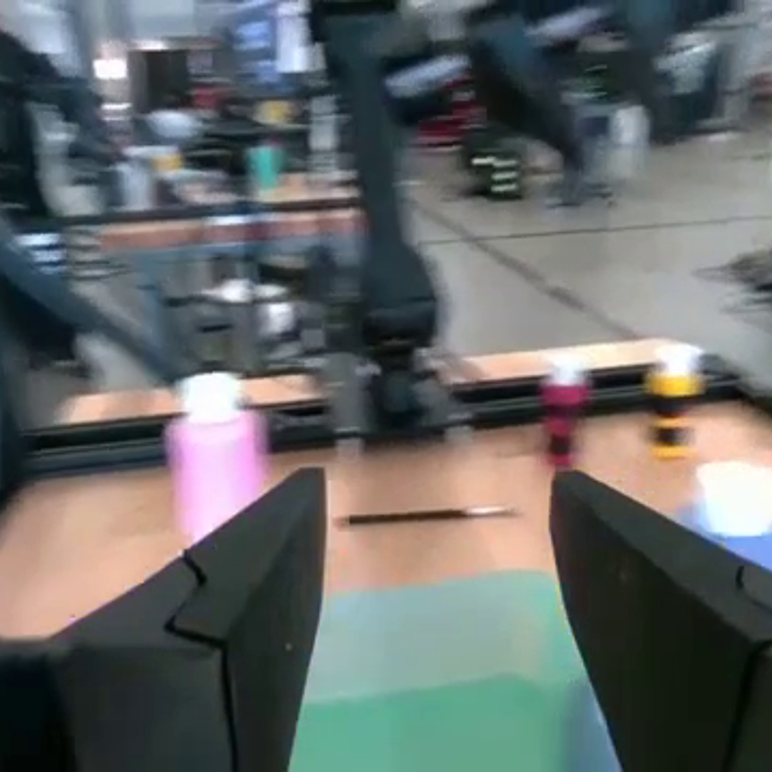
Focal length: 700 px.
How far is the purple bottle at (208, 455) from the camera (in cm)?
41.1
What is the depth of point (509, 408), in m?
0.701
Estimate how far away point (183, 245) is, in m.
1.782
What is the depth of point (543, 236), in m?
5.200
